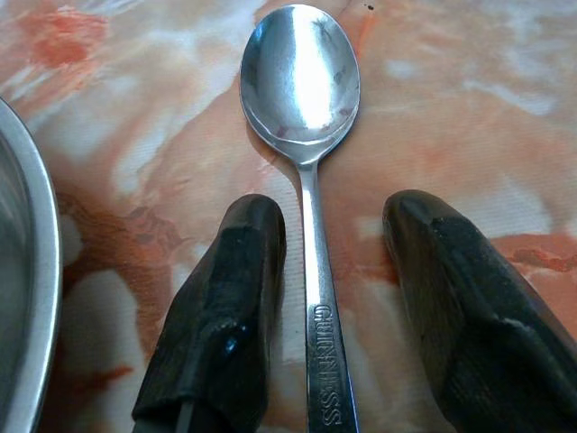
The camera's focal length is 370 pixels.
[request] Along the viewing direction, how far away is the spoon at pixel (x=304, y=86)?
[reply] about 0.130 m
[request] how far apart the spoon at pixel (x=304, y=86) and the spot at (x=437, y=154)
[reply] about 0.052 m
[request] How far is the spot at (x=374, y=78) beyond the spot at (x=127, y=280) as seen from the camera?
[reply] about 0.035 m
